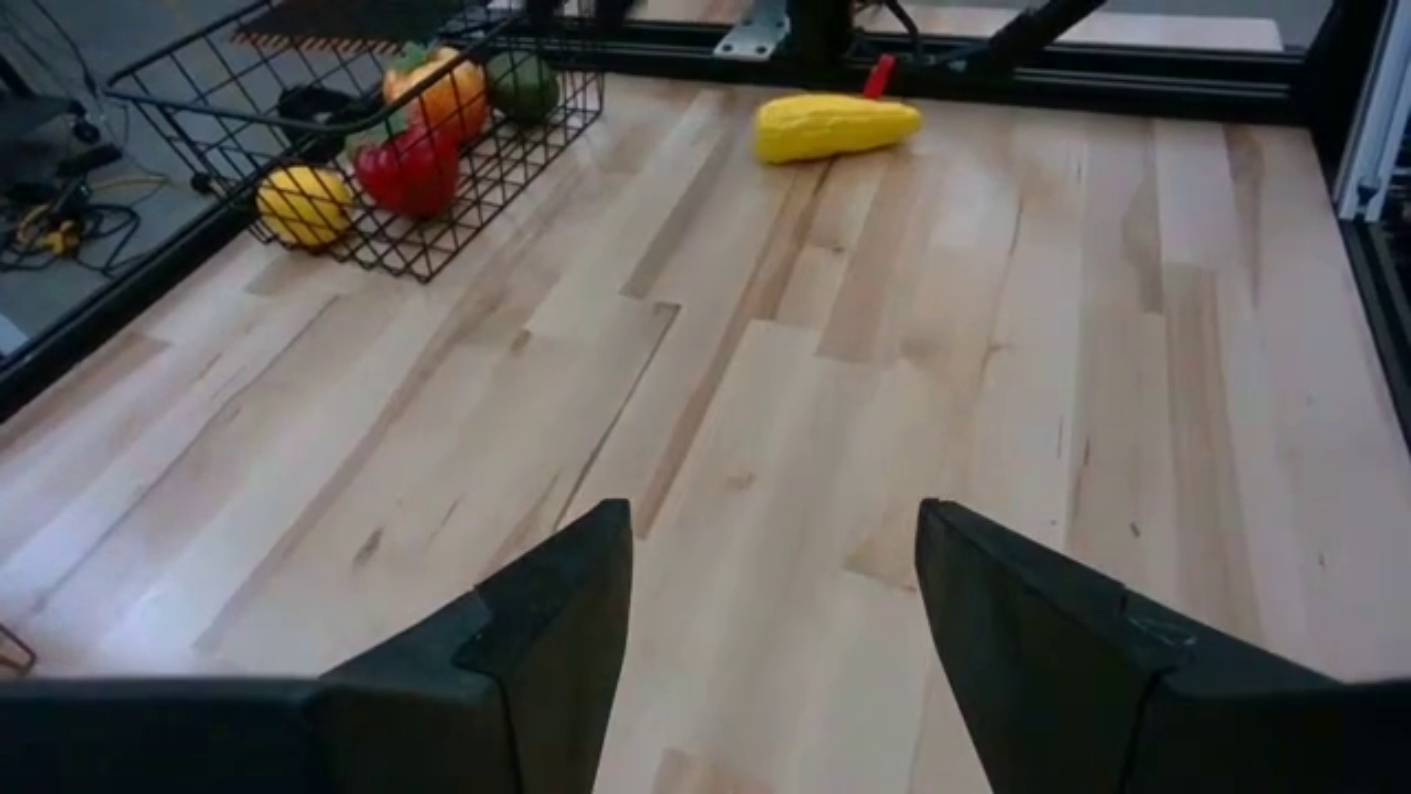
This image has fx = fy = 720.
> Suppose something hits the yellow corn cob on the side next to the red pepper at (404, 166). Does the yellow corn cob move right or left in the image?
Right.
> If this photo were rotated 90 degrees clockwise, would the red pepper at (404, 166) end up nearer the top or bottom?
Top.
